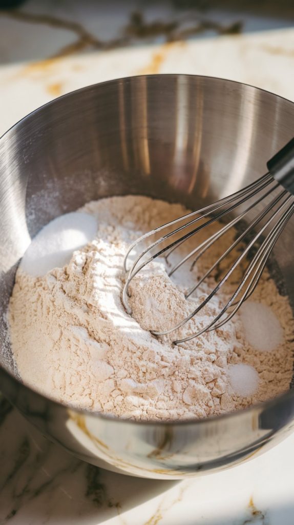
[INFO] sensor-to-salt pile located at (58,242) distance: 54.5 centimetres
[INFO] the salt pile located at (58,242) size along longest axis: 6.0 centimetres
